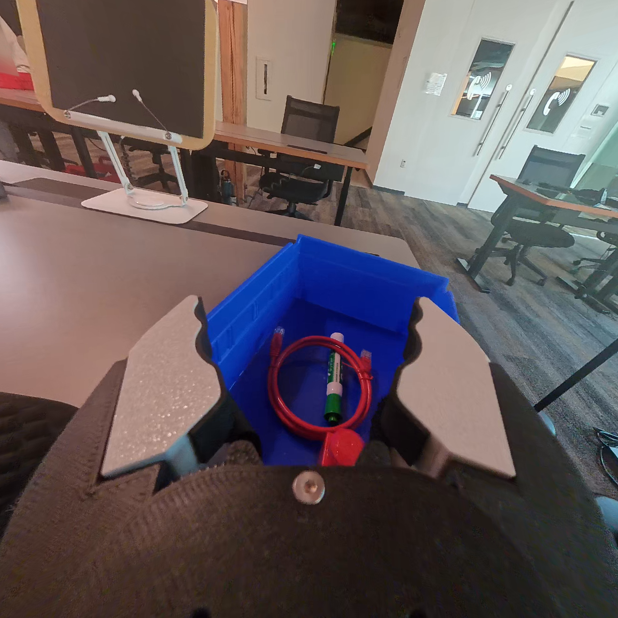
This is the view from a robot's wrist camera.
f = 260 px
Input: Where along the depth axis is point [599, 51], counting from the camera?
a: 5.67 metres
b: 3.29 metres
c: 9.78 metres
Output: b
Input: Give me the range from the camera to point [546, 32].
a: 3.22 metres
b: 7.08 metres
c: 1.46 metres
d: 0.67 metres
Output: a
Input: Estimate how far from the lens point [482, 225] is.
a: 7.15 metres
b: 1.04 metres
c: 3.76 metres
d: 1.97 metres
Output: c
